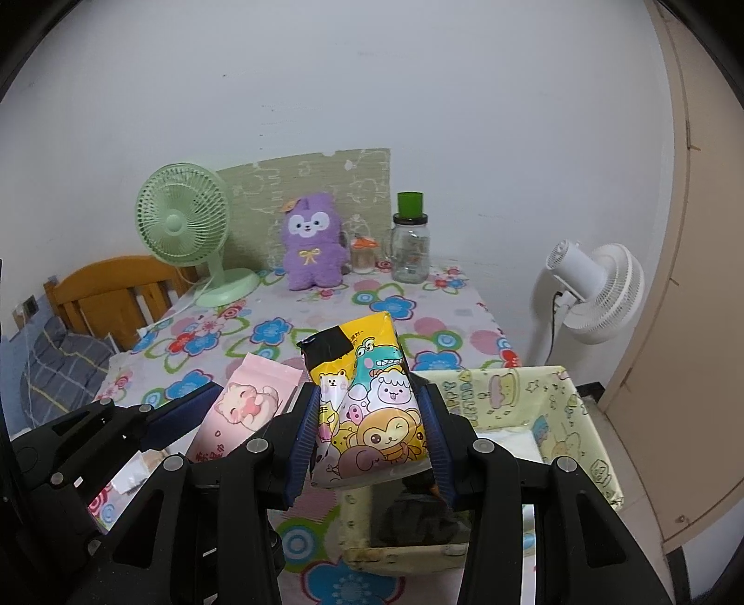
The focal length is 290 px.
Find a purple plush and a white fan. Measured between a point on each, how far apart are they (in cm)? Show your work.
Purple plush: at (316, 255), depth ≈ 57.3 cm
White fan: at (603, 282), depth ≈ 53.0 cm
Gap in the image plane ≈ 68.7 cm
Depth gap = 57.3 - 53.0 = 4.3 cm
Straight-line distance = √(gap in the image plane² + depth gap²) = √(68.7² + 4.3²) = 68.8 cm
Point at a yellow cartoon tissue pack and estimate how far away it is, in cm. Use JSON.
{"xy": [370, 429], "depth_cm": 10.2}
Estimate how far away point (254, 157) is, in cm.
56.7
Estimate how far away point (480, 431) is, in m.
0.26
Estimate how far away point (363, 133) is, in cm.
55.1
